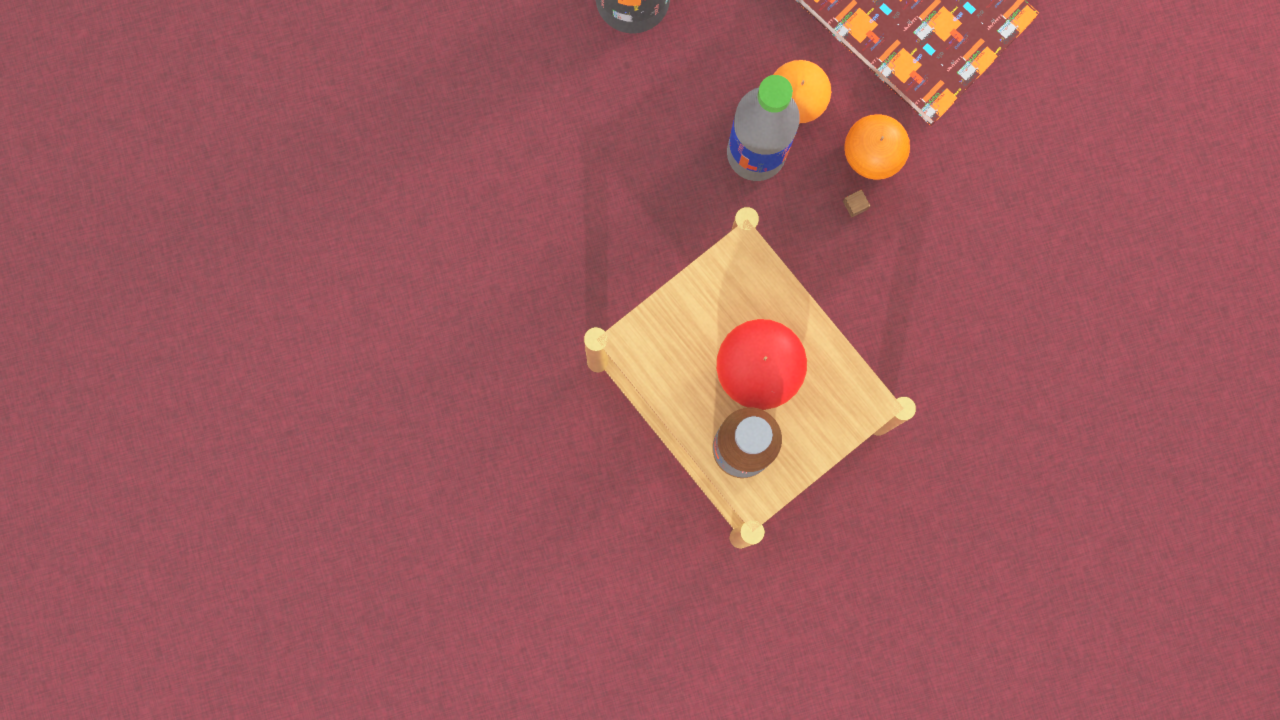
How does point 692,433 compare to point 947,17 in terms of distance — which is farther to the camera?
point 947,17

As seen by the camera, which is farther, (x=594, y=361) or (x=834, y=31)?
(x=834, y=31)

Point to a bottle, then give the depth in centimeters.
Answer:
(763, 129), 172.8 centimeters

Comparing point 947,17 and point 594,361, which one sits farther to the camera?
point 947,17

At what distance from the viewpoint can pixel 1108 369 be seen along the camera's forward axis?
187.3 centimetres

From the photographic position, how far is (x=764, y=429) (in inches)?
60.87

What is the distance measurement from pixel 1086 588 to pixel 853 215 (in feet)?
1.42

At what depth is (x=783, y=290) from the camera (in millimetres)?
1709

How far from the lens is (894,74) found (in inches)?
74.35

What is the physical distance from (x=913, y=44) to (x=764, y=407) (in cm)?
46.3

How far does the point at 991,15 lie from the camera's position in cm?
189.7

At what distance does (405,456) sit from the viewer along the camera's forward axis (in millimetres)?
1854

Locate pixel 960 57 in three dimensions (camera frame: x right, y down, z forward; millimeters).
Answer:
(322, -304, 1892)

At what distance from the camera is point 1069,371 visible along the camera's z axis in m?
1.87

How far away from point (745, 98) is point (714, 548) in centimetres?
43.9

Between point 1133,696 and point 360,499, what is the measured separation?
2.554 ft

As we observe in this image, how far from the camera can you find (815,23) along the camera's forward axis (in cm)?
191.3

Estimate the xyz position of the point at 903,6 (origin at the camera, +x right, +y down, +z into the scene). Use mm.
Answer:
(265, -356, 1897)
